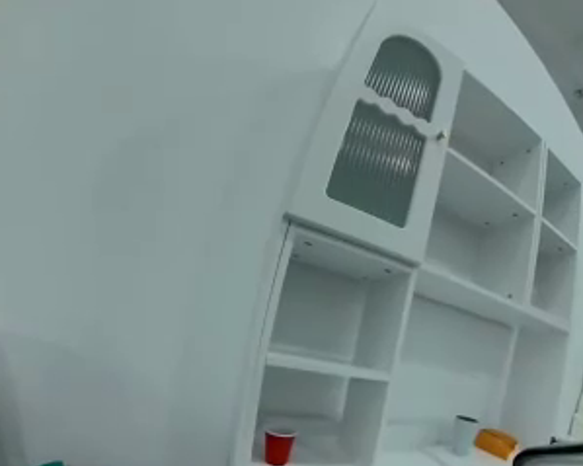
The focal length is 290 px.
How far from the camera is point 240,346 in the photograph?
715 millimetres

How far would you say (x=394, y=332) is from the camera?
0.57 meters

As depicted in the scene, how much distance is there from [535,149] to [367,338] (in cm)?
87.8

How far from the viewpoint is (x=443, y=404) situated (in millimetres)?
760

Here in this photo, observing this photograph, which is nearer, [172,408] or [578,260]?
[172,408]

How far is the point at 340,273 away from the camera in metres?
0.80

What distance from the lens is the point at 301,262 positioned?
78.8cm

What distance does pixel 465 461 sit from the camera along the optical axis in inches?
22.39

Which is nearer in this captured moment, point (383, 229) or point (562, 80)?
point (383, 229)

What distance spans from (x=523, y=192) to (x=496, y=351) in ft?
2.00

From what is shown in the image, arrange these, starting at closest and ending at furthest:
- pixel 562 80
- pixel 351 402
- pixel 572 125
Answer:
1. pixel 351 402
2. pixel 572 125
3. pixel 562 80

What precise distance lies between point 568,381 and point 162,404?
5.665 feet

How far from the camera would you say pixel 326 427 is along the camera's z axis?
685 mm

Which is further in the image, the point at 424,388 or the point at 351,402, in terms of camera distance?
the point at 424,388

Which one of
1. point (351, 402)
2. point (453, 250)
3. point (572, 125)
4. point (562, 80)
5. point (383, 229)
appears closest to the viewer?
point (383, 229)

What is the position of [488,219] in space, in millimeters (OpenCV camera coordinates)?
(631, -84, 856)

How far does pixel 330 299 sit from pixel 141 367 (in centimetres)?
49.6

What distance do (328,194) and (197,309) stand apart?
41.1 cm

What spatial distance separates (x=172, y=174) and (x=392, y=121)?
538 millimetres

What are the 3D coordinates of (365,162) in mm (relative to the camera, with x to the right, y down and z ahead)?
(142, -147, 614)

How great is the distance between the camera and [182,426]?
0.65 m

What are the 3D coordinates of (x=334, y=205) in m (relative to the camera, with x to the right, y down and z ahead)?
(0.077, -0.052, 0.574)

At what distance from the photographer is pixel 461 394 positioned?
2.556 ft
